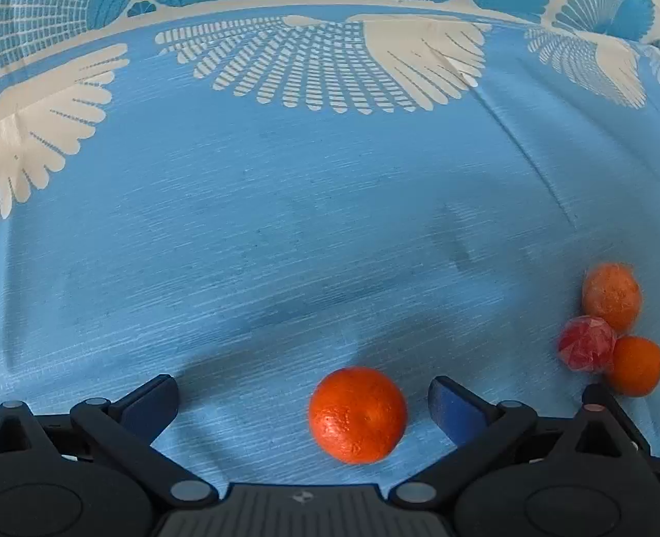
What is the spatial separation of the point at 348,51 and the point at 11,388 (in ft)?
0.947

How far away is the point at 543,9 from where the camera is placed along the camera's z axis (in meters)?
0.322

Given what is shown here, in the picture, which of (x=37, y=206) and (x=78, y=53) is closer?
(x=37, y=206)

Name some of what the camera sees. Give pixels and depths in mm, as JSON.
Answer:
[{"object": "orange mandarin", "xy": [357, 415], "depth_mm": 123}]

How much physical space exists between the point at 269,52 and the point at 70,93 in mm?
141

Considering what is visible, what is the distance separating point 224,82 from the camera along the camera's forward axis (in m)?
0.216

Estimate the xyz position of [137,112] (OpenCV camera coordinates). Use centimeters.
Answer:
(-11.5, -9.7, 20.0)

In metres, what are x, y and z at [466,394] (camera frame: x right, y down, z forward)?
(0.045, 0.040, 0.114)

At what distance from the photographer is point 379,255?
17.4cm

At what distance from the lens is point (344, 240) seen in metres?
0.175

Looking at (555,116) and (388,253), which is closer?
(388,253)

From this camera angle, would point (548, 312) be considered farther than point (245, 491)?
Yes

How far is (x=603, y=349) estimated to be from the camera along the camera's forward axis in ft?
0.486

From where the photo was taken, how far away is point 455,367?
0.509 ft

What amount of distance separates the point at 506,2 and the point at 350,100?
0.891 ft

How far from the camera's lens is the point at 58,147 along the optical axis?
0.185 metres

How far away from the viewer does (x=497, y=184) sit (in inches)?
7.98

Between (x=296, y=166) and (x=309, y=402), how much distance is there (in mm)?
117
